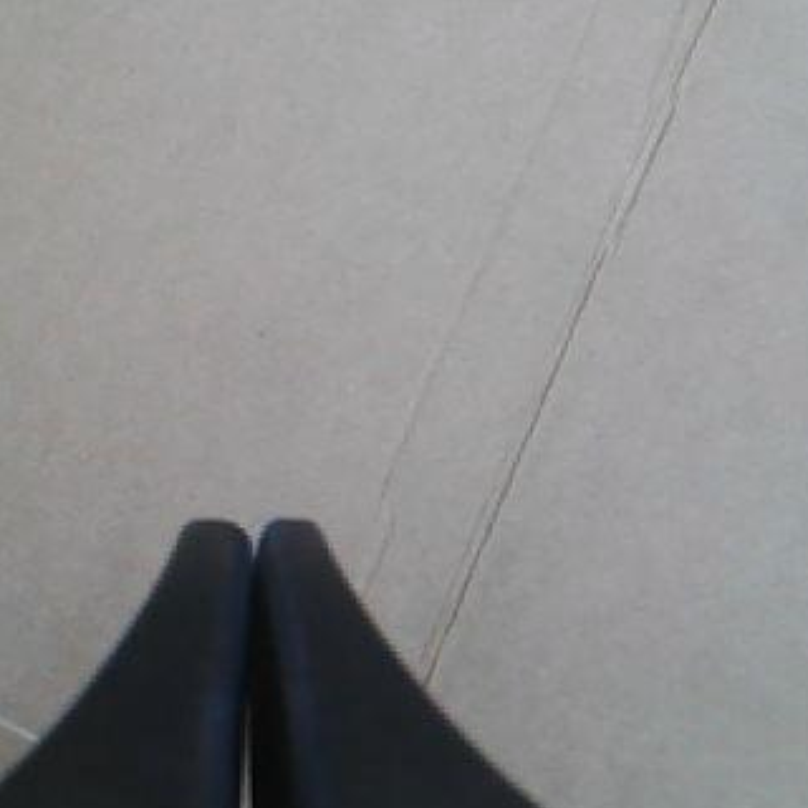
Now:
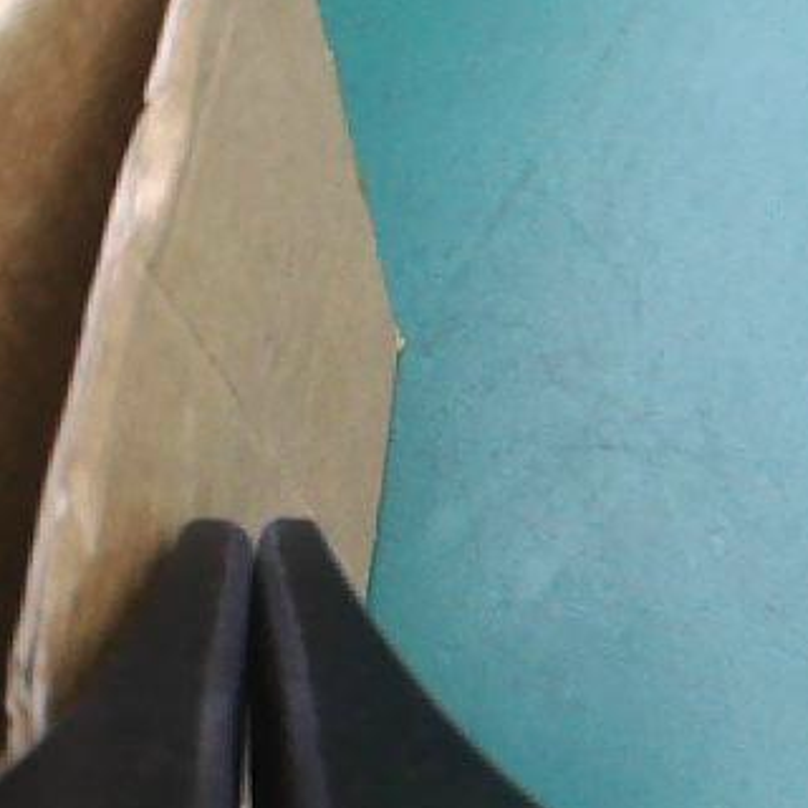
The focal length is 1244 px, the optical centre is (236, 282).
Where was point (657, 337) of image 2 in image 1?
out of view
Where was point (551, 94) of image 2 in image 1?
out of view
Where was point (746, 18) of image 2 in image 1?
out of view
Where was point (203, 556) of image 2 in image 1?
on the gripper
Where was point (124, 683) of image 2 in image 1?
on the gripper
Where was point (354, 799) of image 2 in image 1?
on the gripper
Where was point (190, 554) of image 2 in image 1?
on the gripper
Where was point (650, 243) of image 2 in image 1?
out of view
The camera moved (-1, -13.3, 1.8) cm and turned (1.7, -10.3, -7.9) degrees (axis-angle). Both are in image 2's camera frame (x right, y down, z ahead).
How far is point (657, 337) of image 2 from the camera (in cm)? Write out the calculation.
Same point in image 1: out of view, so can't triangulate
Depth ~ 27.0 cm
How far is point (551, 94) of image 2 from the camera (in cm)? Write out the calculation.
Same point in image 1: out of view, so can't triangulate
Depth ~ 29.3 cm
